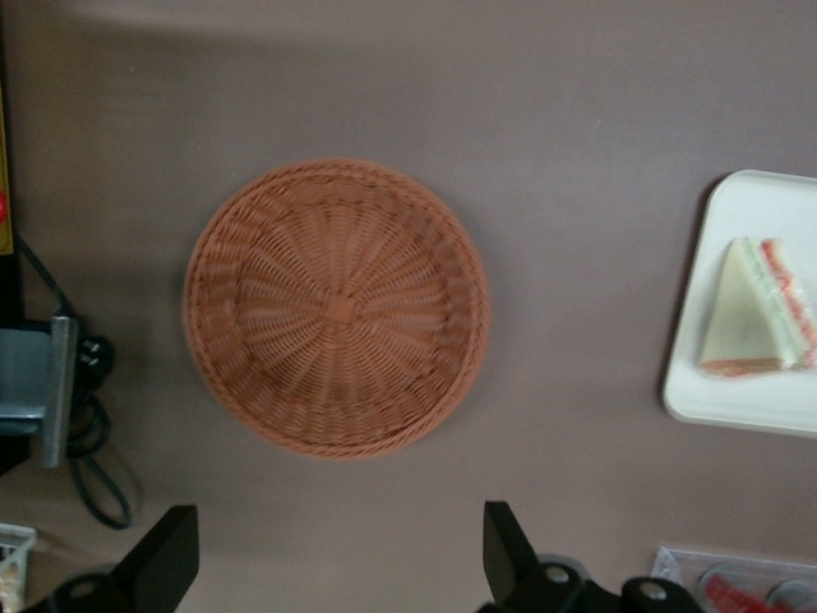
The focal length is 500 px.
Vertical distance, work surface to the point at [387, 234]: 16 millimeters
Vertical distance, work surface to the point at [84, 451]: 18 millimeters
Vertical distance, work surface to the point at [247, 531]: 0 millimeters
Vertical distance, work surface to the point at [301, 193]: 34 millimeters
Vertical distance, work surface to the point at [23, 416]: 57 millimeters
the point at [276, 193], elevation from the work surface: 45 millimeters
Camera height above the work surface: 519 millimeters
